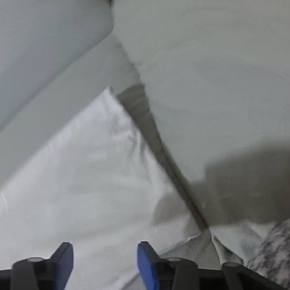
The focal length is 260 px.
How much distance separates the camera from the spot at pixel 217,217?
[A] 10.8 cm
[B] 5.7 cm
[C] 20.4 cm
C
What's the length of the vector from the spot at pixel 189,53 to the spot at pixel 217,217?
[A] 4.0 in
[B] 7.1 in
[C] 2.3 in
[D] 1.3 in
B
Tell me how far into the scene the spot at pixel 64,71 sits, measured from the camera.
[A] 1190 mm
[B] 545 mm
B
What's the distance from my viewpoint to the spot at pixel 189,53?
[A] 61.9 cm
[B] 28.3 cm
B
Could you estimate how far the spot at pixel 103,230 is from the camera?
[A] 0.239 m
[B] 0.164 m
A
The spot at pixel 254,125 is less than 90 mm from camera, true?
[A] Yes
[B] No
B
